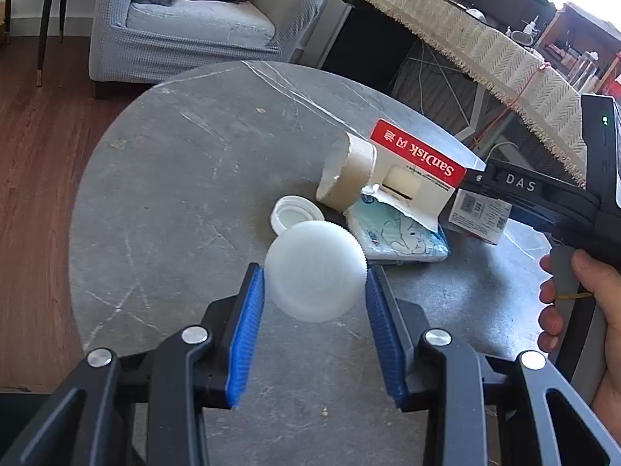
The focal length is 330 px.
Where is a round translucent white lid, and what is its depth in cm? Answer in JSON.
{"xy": [316, 272], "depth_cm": 11.6}
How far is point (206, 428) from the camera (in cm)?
10.0
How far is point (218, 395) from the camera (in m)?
0.061
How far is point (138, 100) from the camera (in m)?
0.216
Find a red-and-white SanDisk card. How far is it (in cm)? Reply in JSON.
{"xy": [417, 170], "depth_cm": 23.3}
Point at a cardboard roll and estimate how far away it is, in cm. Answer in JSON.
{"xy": [348, 178], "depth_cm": 19.2}
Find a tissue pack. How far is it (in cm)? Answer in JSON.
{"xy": [398, 232], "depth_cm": 20.8}
